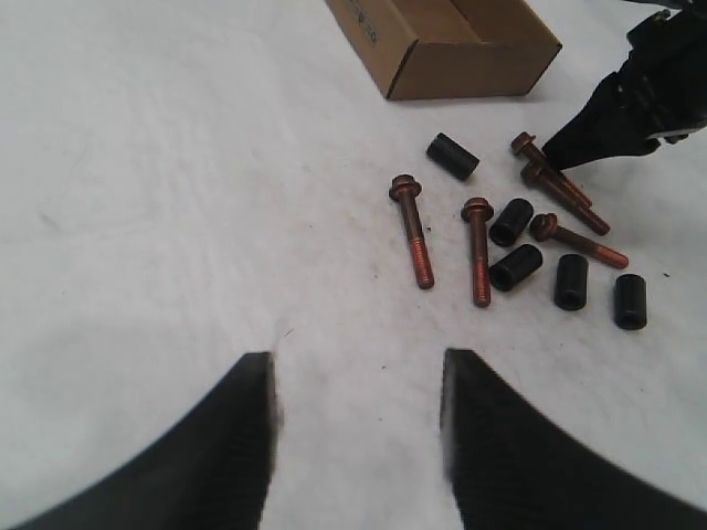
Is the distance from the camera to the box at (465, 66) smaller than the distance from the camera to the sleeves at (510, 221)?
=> no
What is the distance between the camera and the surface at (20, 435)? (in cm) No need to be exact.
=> 20 centimetres
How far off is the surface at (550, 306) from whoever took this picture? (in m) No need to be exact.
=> 0.33 metres
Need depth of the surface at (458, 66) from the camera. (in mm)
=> 401 millimetres
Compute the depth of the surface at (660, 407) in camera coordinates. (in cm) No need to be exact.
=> 31 centimetres
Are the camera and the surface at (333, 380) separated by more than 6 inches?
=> yes
